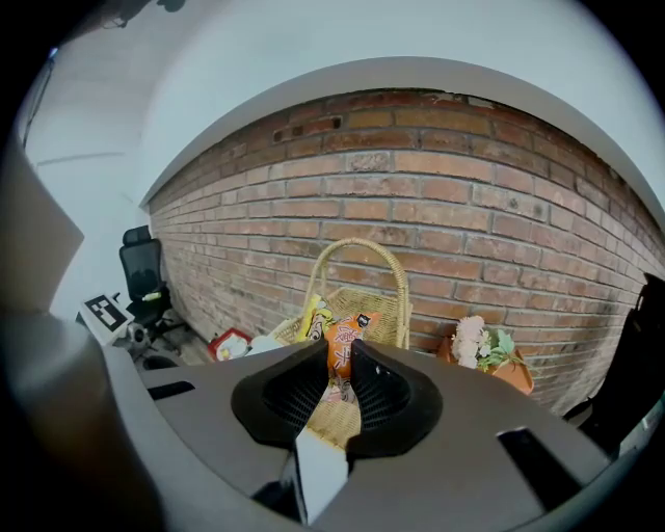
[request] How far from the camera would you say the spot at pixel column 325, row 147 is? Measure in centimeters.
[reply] Roughly 35.8 cm
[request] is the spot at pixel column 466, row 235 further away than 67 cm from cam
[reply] No
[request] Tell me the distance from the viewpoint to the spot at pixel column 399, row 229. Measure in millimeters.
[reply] Roughly 355 mm
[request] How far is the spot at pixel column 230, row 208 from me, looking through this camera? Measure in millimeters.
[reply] Roughly 543 mm
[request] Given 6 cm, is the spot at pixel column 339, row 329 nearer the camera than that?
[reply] No
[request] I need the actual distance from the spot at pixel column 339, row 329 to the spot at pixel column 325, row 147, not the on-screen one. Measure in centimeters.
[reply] Roughly 43.7 cm
